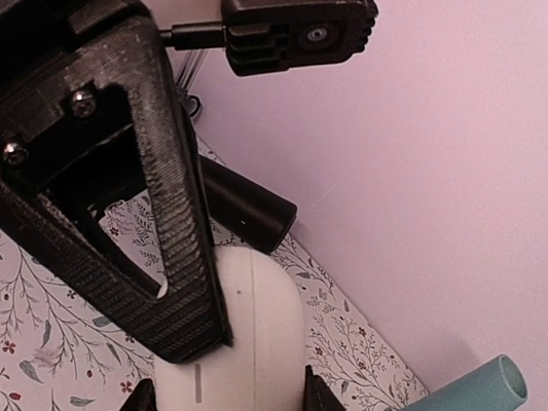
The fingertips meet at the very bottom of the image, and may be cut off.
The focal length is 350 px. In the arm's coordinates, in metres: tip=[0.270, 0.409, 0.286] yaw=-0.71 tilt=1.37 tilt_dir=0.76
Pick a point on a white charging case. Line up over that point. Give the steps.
White charging case: pixel (230, 406)
Going straight down, the gripper lands at: (231, 393)
Error right in the picture ≈ -0.009 m
Error up in the picture ≈ -0.011 m
Picture right, in the arm's axes = (cos(yaw), sin(yaw)) = (cos(-0.71), sin(-0.71)) = (0.758, -0.652)
Picture up, in the arm's axes = (-sin(yaw), cos(yaw)) = (0.652, 0.758)
Move = error right × picture right + error up × picture up = -0.009 × (0.758, -0.652) + (-0.011) × (0.652, 0.758) = (-0.014, -0.002) m
Goal = tip + move = (0.270, 0.409) + (-0.014, -0.002) = (0.256, 0.407) m
Distance to move = √((-0.014)² + (-0.002)²) = 0.014 m
Lined up before the move (within 0.02 m)? 0.014 < 0.02, so yes
